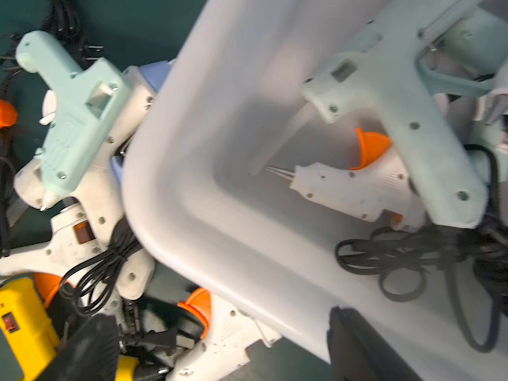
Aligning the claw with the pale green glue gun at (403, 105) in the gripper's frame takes 12.4 centimeters right and 1.9 centimeters up.
